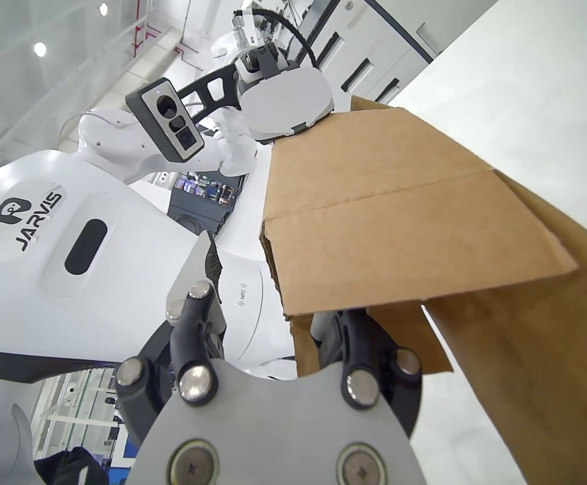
Give me the range from the camera to point (148, 318). Measure in mm. A rough figure will do. Number only.
283
Give me the range from the camera to point (280, 142). Measure in mm. A rough figure will do. Number only.
136
Give me the range from the camera to point (55, 37). Measure in mm. A rough figure will do. Number only.
2992
Give me the range from the camera to point (71, 181). Measure in mm. A rough figure will do. Number only.
273
